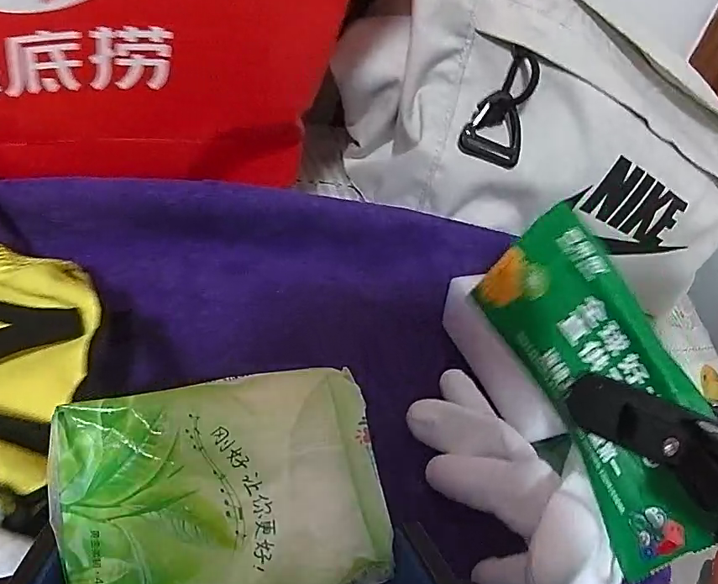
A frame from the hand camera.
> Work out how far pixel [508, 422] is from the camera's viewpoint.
7.9 in
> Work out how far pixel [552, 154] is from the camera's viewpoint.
10.1 in
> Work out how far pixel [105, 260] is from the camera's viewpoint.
8.0 in
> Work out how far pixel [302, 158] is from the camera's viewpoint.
12.2 in
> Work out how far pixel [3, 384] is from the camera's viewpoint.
5.4 in
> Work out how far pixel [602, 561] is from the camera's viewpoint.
5.5 in
